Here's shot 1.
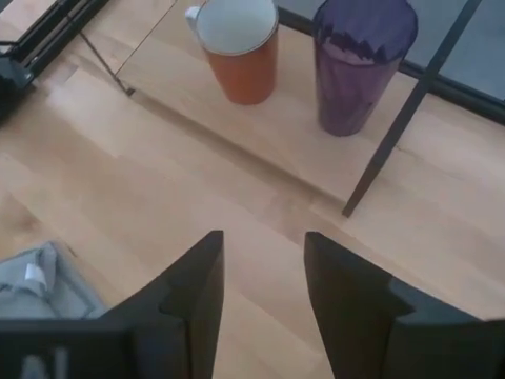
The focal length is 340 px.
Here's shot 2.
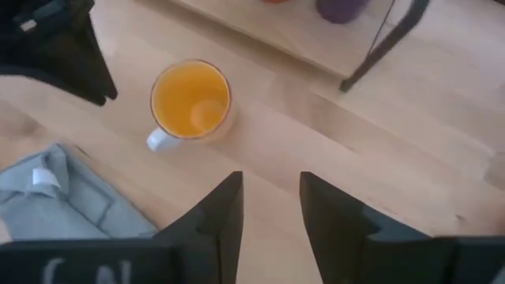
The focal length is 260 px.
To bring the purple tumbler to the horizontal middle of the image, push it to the left.
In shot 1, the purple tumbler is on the right.
